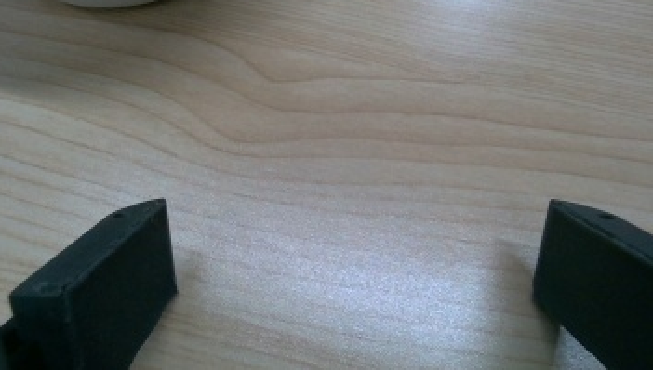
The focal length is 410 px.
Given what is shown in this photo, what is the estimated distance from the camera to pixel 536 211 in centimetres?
11.0

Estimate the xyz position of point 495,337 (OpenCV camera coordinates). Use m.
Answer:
(0.040, 0.036, 0.095)

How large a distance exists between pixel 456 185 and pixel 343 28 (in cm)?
6.8

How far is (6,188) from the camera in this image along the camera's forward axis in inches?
4.34

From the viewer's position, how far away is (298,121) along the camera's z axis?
123 mm

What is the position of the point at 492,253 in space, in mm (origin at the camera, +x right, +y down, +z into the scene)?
(43, 18, 104)

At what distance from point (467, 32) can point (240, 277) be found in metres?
0.112

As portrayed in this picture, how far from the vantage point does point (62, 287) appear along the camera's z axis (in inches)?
2.18

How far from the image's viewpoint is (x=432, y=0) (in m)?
0.149

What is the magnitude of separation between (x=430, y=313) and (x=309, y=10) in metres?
0.110

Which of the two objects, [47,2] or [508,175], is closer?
[508,175]

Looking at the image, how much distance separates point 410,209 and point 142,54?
0.101 m

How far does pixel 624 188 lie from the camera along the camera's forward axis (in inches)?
4.49

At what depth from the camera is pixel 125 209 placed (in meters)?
0.081

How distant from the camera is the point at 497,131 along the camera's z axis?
12.3cm

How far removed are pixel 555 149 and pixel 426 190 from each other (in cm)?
4.2

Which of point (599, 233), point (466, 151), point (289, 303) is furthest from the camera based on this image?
point (466, 151)

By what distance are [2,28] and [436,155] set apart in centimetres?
15.5

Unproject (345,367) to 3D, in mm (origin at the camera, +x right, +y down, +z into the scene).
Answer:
(4, 41, 91)

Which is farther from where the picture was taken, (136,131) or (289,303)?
(136,131)

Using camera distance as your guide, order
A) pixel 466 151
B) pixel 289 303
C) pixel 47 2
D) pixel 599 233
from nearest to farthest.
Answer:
1. pixel 599 233
2. pixel 289 303
3. pixel 466 151
4. pixel 47 2

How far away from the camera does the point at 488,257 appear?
0.341ft
